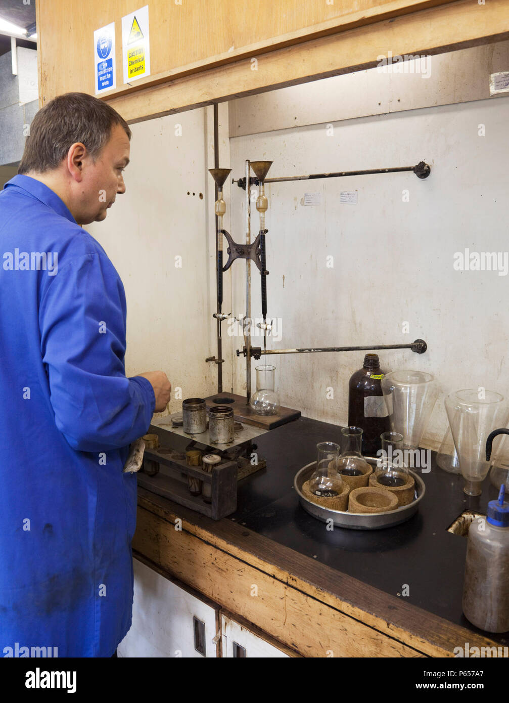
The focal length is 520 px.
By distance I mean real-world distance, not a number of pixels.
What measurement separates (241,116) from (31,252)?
1.42 m

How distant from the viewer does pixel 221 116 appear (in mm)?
2051

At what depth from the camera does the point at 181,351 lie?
2.04m

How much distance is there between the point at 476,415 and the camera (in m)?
1.37

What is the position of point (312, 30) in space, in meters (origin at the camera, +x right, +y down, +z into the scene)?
(0.10, -0.54, 0.88)

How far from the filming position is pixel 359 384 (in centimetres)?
159

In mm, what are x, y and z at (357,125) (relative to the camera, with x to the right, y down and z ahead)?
(338, -744, 1728)

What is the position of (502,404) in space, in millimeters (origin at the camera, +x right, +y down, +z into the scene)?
(698, 148, 1473)

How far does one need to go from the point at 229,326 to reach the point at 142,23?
1236 millimetres

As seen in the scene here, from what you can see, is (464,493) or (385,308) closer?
(464,493)

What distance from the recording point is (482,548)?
859 mm

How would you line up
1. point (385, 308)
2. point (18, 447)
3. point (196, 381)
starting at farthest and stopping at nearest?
point (196, 381), point (385, 308), point (18, 447)

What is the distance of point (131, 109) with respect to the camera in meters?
1.27

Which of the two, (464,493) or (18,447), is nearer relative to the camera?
(18,447)

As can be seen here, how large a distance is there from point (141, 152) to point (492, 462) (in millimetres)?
1487

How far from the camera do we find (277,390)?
6.91ft

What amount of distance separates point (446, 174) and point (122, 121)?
966 mm

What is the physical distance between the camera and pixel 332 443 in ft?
4.41

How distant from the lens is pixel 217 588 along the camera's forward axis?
3.91 ft

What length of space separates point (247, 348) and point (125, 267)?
562mm

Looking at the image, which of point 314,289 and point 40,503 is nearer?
point 40,503

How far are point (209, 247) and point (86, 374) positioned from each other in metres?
1.33

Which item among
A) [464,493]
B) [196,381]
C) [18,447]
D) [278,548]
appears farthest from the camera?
[196,381]
